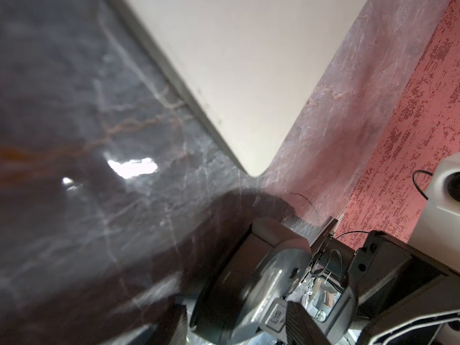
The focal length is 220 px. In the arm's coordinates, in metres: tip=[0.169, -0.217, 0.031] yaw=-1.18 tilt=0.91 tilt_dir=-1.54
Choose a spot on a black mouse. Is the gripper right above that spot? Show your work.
Black mouse: at (241, 290)
Spot straight below the gripper: (237, 313)
Gap right in the picture ≈ 0.001 m
Gap up in the picture ≈ 0.021 m
Picture right, in the arm's axes = (cos(yaw), sin(yaw)) = (cos(-1.18), sin(-1.18)) = (0.381, -0.925)
Picture up, in the arm's axes = (-sin(yaw), cos(yaw)) = (0.925, 0.381)
Move = gap right × picture right + gap up × picture up = 0.001 × (0.381, -0.925) + 0.021 × (0.925, 0.381) = (0.020, 0.007) m
Goal = tip + move = (0.169, -0.217) + (0.020, 0.007) = (0.189, -0.210) m
Length of the move = √(0.020² + 0.007²) = 0.021 m
Lined up (within 0.02 m)? 0.021 ≥ 0.02, so no
